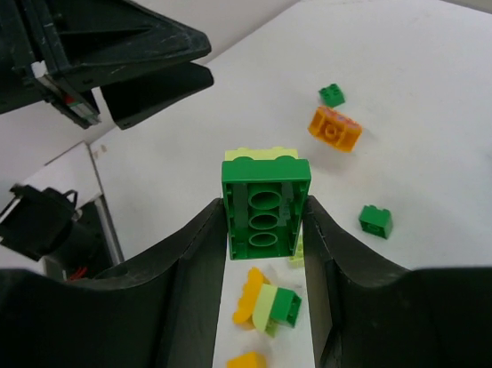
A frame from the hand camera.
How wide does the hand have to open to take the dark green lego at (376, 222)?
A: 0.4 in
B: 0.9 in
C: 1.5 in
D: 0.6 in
C
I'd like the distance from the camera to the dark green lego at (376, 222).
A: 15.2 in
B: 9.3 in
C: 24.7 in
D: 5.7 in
A
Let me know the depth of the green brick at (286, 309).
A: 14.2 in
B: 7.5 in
A
